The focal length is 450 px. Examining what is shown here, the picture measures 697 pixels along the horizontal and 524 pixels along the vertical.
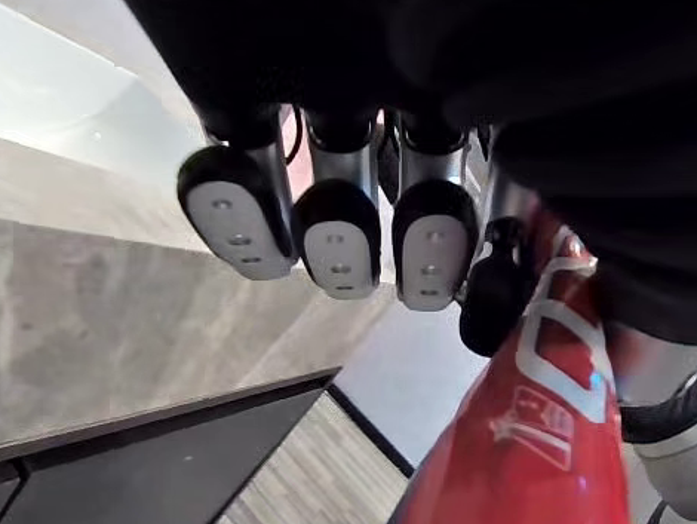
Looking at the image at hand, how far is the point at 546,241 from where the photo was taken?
10.3cm

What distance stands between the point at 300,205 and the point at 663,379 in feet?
0.29

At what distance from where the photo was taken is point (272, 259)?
12.1cm

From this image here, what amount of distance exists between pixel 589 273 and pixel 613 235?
0.099 feet

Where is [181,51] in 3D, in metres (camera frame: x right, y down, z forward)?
(-0.023, -0.030, 0.071)

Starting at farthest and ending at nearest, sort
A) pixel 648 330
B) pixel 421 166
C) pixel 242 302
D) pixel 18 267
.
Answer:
pixel 242 302
pixel 18 267
pixel 421 166
pixel 648 330

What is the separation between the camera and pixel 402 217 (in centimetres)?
9.9

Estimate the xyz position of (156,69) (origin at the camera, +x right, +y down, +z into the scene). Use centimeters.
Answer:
(-23.0, -23.3, 61.0)

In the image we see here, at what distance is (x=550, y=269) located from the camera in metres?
0.09

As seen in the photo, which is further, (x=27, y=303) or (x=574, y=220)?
(x=27, y=303)

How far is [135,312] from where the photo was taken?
10.35 inches

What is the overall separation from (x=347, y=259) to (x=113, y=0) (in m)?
0.67

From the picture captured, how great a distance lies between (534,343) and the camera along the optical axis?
0.07m

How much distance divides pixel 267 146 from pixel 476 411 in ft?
0.22

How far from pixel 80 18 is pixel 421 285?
651mm

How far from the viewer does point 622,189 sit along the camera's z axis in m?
0.05

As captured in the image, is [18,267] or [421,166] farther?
[18,267]

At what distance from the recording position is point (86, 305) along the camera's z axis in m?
0.24

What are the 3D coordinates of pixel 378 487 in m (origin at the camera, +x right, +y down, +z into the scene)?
(0.097, 0.731, 1.403)

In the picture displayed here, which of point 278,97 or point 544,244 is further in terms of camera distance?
point 544,244

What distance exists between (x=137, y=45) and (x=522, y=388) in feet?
2.28

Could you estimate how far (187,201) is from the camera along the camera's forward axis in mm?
101

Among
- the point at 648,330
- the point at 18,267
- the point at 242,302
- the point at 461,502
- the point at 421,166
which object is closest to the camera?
the point at 461,502
